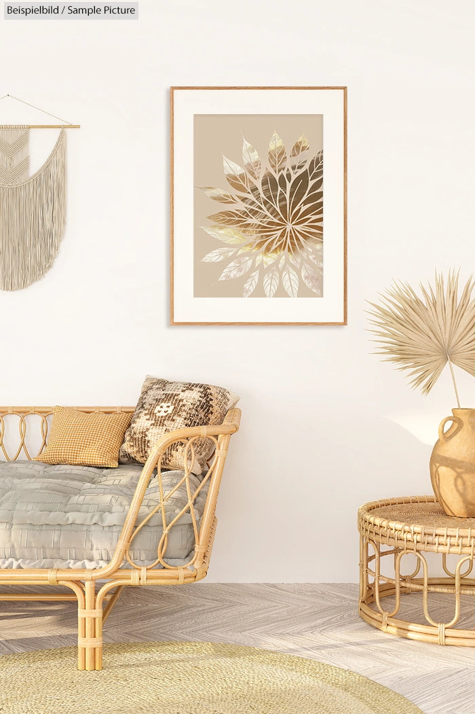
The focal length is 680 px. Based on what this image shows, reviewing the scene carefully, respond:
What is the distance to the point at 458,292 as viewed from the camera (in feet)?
9.61

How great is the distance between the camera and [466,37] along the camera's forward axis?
2.91 meters

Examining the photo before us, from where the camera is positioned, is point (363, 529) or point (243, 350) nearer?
point (363, 529)

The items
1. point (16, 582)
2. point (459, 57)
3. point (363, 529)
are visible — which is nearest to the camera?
point (16, 582)

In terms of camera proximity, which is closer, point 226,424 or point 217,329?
point 226,424

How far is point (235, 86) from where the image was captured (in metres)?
2.92

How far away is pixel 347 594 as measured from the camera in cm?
278

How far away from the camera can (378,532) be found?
2340mm

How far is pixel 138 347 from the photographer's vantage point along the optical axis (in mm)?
2967

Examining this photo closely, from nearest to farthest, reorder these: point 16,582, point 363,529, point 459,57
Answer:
1. point 16,582
2. point 363,529
3. point 459,57

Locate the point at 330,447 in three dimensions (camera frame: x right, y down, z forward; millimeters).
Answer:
(406, 392, 2951)

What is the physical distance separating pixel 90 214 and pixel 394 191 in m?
1.32

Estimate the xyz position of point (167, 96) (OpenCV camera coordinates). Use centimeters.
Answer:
(-30, -113, 294)

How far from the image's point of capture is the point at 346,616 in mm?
2510

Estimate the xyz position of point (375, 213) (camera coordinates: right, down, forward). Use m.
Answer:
(0.60, -0.62, 2.94)

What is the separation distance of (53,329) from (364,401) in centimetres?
139

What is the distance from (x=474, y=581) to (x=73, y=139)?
252cm

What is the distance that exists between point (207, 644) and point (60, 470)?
2.70 ft

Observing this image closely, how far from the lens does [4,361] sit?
297 cm

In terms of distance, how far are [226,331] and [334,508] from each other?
0.90m

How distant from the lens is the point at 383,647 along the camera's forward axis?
7.29 feet

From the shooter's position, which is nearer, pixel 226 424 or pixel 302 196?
pixel 226 424

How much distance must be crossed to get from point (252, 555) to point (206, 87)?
79.7 inches
